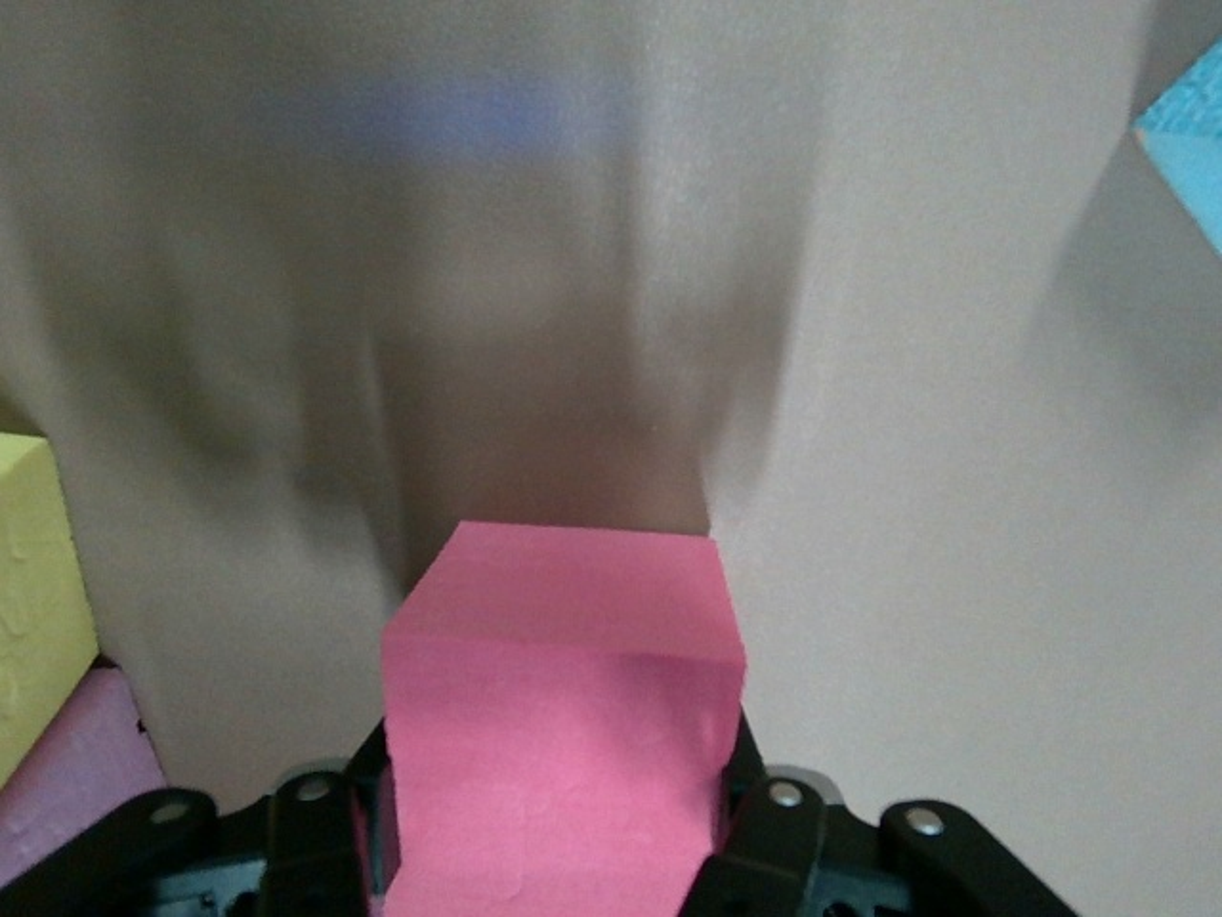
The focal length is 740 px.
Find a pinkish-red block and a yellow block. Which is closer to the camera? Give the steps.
Pinkish-red block: at (562, 663), depth ≈ 11.7 cm
Yellow block: at (48, 640), depth ≈ 15.8 cm
Depths: 11.7 < 15.8
Answer: pinkish-red block
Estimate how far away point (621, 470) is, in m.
0.17
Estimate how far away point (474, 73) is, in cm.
12.6
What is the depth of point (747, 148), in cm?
13.5
